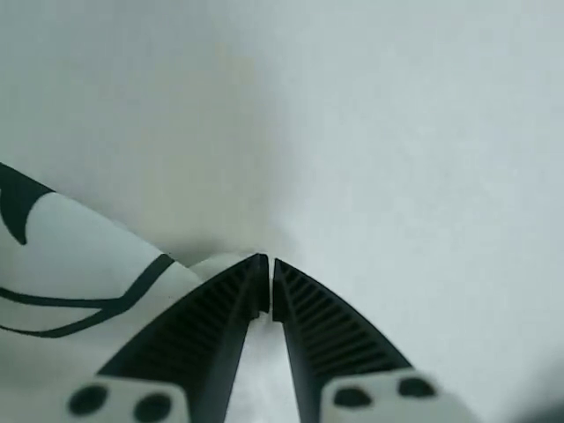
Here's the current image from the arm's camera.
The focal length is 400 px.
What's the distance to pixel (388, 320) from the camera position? 14.7 cm
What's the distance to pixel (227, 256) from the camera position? 13.7 cm
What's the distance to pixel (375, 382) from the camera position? 7.8 cm
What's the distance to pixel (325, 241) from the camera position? 13.9 cm
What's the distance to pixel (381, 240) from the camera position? 14.1 cm
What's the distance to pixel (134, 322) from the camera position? 13.4 cm
